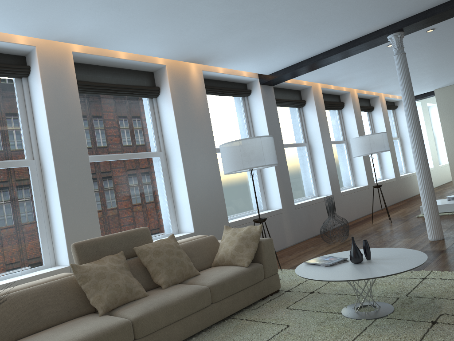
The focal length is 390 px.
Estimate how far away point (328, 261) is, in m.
3.37
